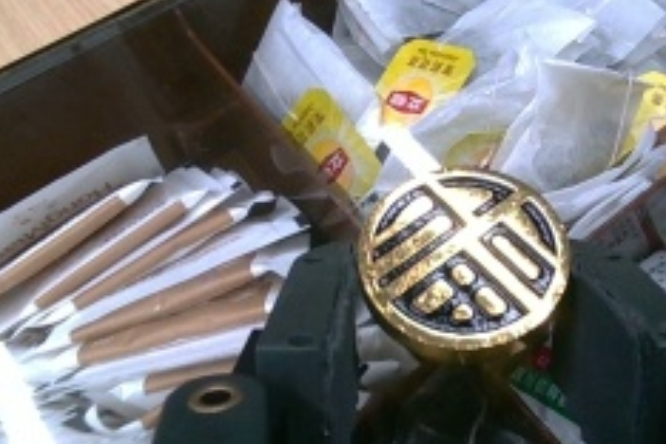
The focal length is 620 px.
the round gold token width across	0.030 meters.
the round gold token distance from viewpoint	0.092 meters.
